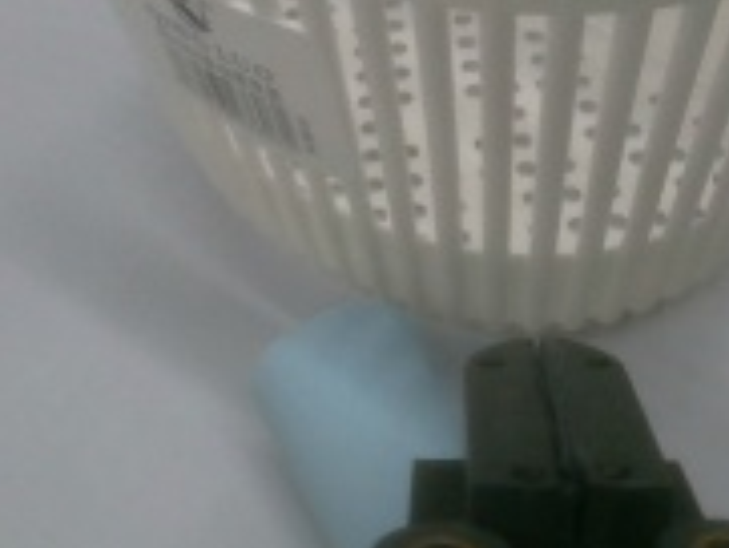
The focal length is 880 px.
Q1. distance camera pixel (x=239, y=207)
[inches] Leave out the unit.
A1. 7.3

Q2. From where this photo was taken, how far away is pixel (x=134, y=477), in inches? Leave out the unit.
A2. 6.6

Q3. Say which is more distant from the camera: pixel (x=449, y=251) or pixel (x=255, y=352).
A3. pixel (x=255, y=352)

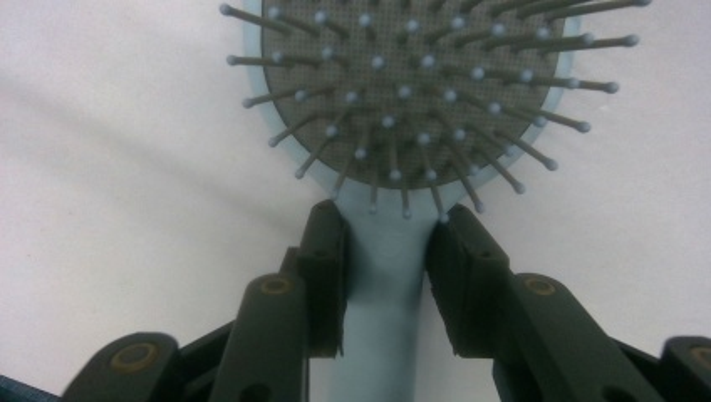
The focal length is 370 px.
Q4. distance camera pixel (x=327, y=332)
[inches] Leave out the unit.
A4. 2.9

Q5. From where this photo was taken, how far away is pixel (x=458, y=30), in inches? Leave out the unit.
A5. 2.7

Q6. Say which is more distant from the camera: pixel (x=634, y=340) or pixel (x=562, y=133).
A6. pixel (x=634, y=340)

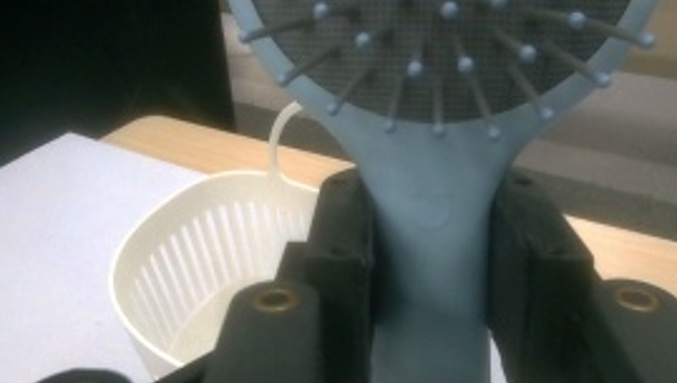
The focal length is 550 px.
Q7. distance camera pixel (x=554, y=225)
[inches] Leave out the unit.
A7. 3.2

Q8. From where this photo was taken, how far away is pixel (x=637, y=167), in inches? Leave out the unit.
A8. 65.2

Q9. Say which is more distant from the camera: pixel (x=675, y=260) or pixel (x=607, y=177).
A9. pixel (x=607, y=177)

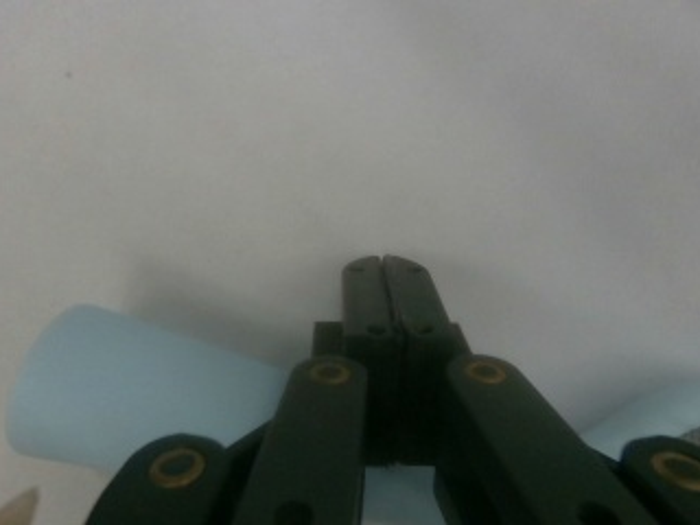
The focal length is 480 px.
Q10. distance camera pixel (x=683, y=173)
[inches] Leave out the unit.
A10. 4.5

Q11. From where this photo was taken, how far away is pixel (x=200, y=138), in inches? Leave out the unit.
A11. 4.5

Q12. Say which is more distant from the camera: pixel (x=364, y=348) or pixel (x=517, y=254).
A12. pixel (x=517, y=254)

